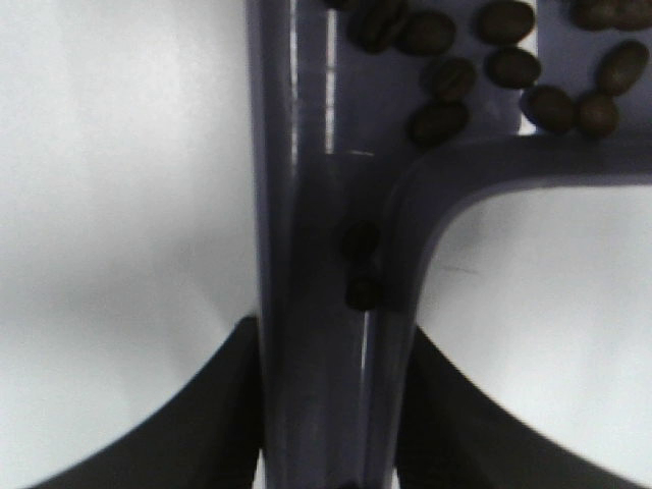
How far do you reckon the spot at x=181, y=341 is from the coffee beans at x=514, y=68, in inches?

3.6 inches

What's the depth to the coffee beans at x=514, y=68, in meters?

About 0.093 meters from the camera.

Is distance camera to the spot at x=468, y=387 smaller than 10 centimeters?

yes

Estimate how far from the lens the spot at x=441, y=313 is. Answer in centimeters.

Maybe 12.0 centimeters.

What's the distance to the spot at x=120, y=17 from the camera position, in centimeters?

Looks like 8.9 centimeters.

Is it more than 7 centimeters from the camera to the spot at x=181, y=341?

yes

